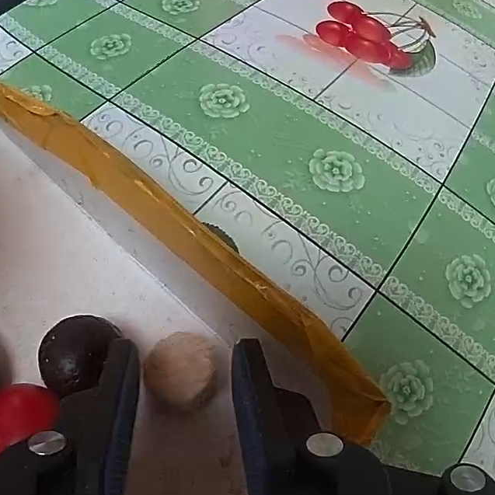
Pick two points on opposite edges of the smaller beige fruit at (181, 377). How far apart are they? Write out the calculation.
Actual size ~ 2.3 cm
Endpoints: (181, 332), (181, 411)
Size in the image = 411 - 332 = 79 px
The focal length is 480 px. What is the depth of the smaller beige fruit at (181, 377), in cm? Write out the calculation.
Distance = focal length * actual size / size in the image = 480 * 2.3 / 79 = 14.0 cm
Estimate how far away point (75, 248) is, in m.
0.16
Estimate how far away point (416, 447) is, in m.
0.12
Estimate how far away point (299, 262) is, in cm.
16.0
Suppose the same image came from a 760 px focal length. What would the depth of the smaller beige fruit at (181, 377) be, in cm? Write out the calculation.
Distance = focal length * actual size / size in the image = 760 * 2.3 / 79 = 22.1 cm
